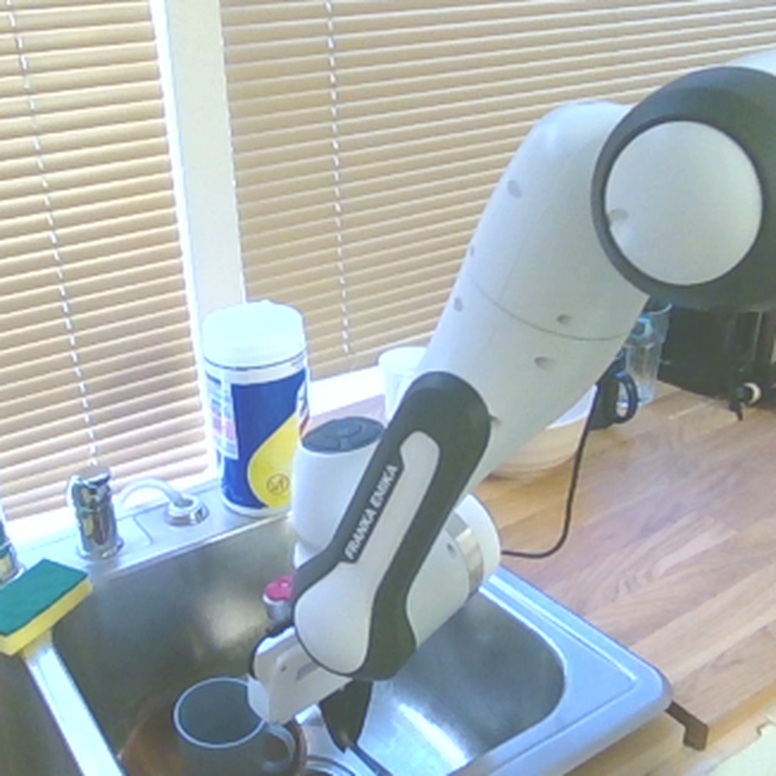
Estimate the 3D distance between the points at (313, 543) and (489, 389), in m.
0.261
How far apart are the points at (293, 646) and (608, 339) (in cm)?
39.2
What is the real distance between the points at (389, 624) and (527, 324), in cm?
22.4
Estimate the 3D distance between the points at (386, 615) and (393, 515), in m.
0.074
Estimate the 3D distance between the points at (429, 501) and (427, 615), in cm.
11.7
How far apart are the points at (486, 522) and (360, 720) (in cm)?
29.2
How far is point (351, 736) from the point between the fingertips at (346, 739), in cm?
1.9
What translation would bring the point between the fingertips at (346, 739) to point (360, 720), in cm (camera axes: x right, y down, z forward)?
1.3, -2.4, -1.5
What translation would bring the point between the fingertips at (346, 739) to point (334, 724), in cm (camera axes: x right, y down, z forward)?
-1.2, -2.1, -2.0
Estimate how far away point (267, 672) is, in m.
0.773
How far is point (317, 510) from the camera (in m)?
0.737
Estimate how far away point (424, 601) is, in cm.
64.4
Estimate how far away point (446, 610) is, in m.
0.669
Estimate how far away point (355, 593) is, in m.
0.624
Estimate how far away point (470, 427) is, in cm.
54.9
